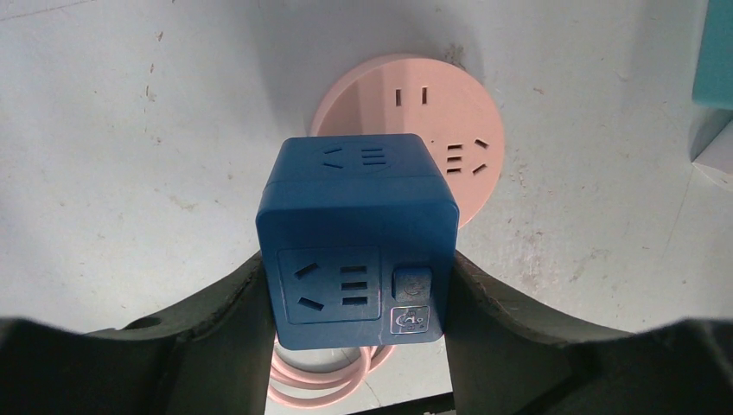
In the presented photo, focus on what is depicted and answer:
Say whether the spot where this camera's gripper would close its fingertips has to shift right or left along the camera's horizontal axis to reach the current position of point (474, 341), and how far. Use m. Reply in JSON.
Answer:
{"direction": "right", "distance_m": 0.031}

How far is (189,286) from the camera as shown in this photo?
0.230 m

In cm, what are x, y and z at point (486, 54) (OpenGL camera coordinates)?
(6.3, 8.4, -20.0)

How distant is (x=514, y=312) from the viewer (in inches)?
3.20

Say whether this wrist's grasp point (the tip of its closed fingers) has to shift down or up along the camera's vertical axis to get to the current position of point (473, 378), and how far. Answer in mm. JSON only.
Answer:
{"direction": "down", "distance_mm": 30}

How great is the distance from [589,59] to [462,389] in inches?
7.75

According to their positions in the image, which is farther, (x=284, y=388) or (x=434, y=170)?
(x=284, y=388)

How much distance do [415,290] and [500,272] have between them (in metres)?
0.171

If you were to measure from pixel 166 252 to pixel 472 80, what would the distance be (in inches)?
7.65

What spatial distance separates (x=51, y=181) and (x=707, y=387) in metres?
0.253

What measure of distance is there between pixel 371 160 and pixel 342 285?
4.4 centimetres

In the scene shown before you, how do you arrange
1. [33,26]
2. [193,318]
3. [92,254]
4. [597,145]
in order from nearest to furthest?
1. [193,318]
2. [33,26]
3. [92,254]
4. [597,145]

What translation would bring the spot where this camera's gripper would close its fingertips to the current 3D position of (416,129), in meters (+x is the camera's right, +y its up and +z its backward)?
(0.025, 0.056, -0.033)

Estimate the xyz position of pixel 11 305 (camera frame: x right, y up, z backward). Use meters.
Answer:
(-0.209, -0.057, -0.216)

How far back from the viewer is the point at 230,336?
0.288 ft

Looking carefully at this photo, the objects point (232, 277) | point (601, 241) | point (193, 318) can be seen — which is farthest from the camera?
point (601, 241)

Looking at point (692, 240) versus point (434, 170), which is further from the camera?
point (692, 240)

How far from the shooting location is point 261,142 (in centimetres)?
20.0

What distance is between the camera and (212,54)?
17.9cm

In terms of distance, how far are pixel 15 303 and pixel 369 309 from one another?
0.752 feet

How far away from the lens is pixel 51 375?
4.3cm

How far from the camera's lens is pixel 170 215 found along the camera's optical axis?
0.209 metres

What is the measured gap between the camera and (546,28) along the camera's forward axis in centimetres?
20.0

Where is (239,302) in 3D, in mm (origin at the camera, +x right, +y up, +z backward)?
(-33, -24, -94)

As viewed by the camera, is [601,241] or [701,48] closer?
[701,48]

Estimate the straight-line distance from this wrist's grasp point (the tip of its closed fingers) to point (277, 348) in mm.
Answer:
154

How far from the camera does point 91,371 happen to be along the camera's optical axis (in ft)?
0.157
